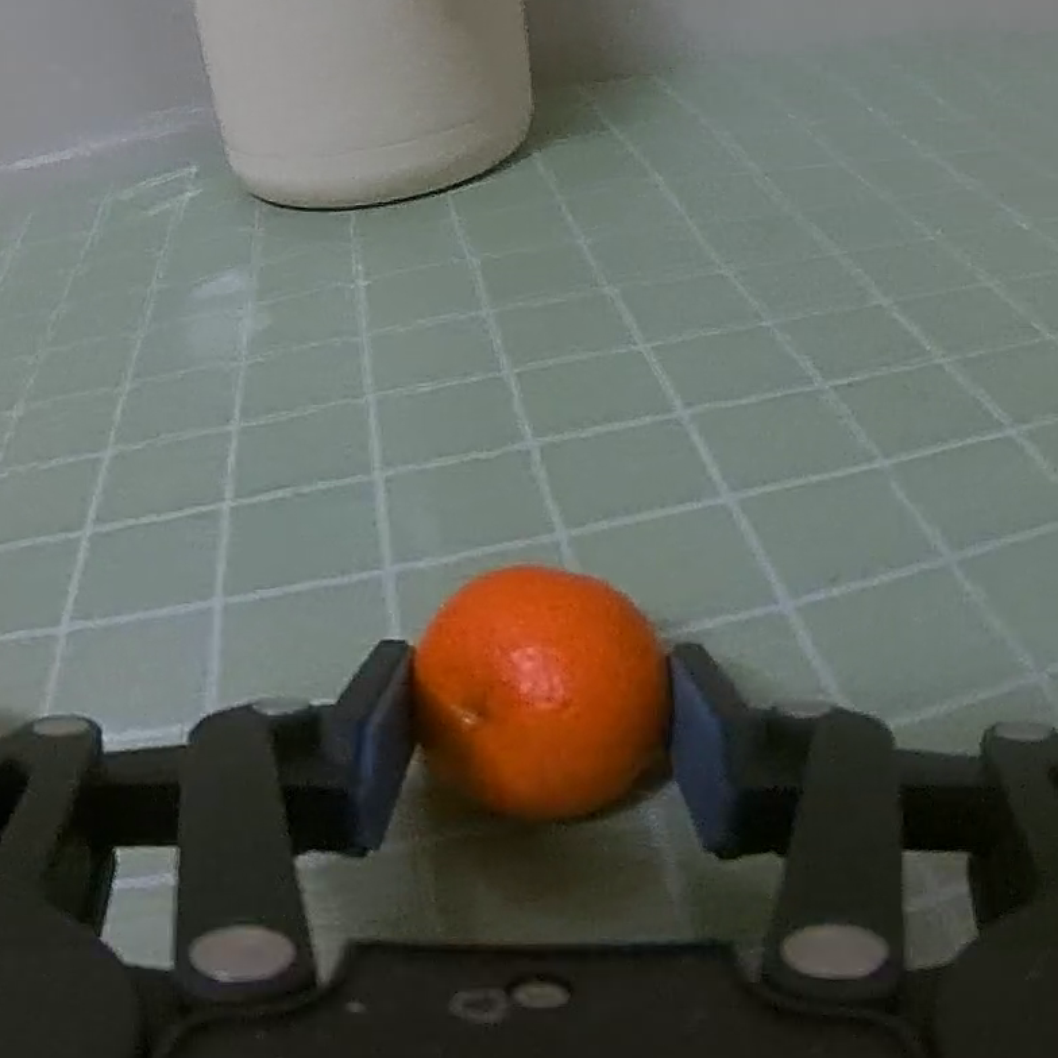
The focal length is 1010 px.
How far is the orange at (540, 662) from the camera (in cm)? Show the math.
True span ≈ 3.7 cm
Endpoints: (540, 566), (540, 821)
Apparent span = 821 − 566 = 255 px
Depth = focal length × true span / apparent span = 1010 × 3.7 / 255 = 14.7 cm
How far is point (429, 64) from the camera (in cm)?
34.1
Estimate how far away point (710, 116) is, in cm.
41.2
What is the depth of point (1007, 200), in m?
0.322
